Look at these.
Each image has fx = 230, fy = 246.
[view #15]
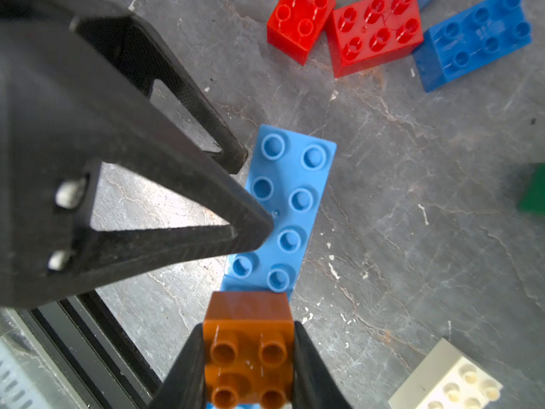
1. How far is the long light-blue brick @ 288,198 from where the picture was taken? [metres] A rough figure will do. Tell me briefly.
The depth is 0.09 meters.
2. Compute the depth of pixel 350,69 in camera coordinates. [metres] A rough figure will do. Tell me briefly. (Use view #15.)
Around 0.16 meters.
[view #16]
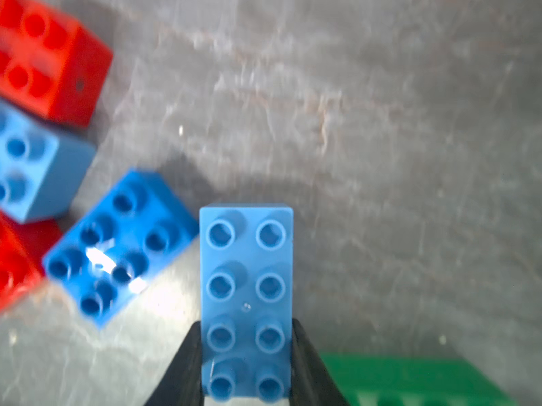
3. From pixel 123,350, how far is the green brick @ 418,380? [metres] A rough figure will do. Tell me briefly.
Just about 0.12 meters.
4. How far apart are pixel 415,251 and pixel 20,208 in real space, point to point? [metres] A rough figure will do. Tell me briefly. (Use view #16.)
~0.15 meters
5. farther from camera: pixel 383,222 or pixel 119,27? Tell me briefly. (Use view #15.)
Pixel 383,222 is further away.
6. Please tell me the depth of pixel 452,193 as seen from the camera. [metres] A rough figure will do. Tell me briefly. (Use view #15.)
It's about 0.18 meters away.
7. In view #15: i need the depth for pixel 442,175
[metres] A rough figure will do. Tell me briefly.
I'd estimate 0.17 meters.
